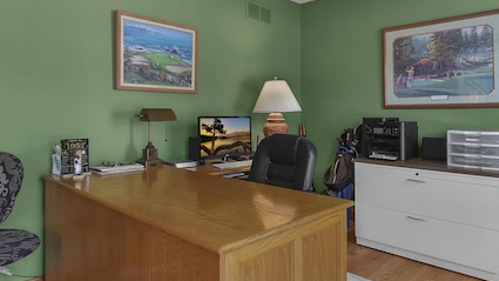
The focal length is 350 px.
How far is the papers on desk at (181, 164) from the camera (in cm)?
277.7
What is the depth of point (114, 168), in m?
2.395
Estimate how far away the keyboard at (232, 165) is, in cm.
293.9
